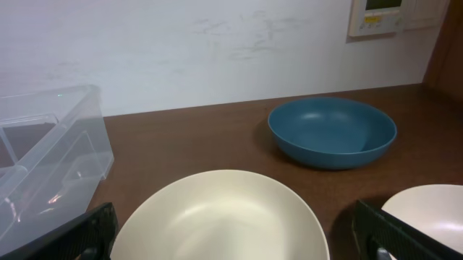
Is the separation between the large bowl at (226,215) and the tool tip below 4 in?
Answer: nope
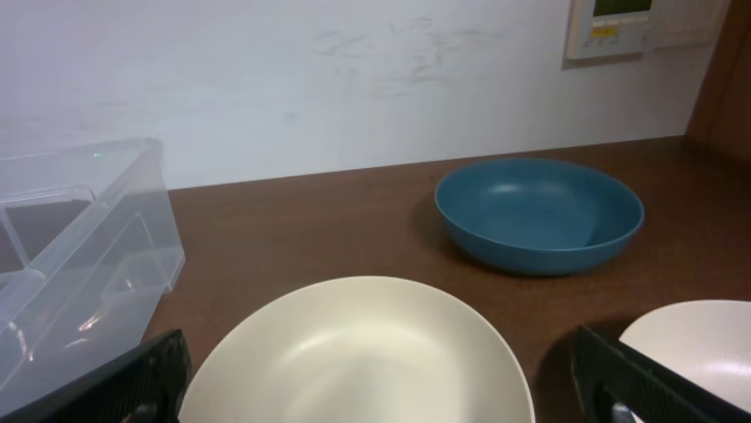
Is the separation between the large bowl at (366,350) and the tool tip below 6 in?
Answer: nope
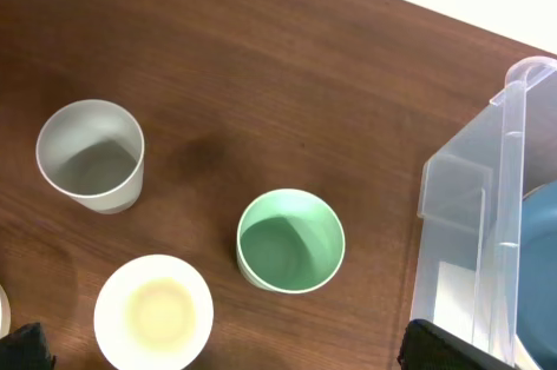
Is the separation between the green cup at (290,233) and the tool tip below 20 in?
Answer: yep
